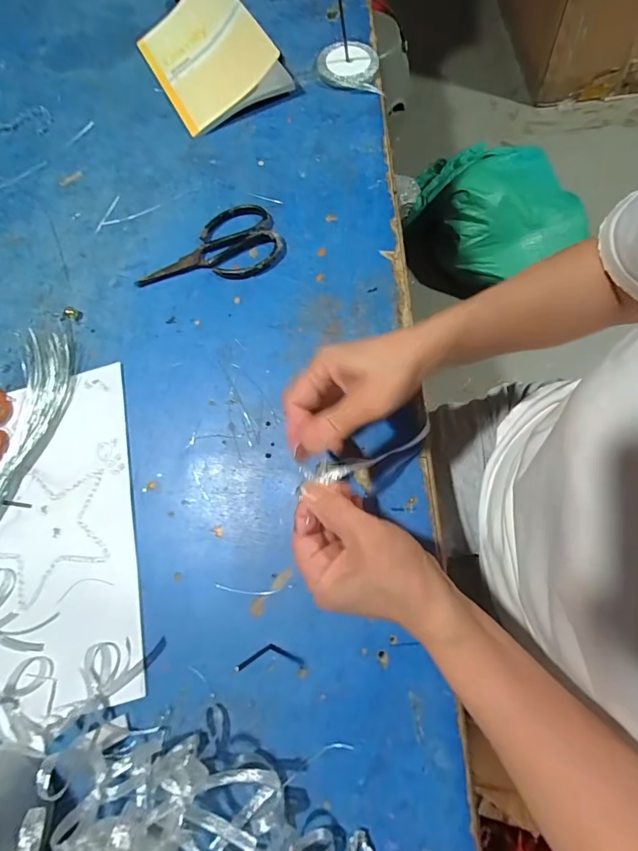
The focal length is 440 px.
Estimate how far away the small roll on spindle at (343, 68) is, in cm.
58.2
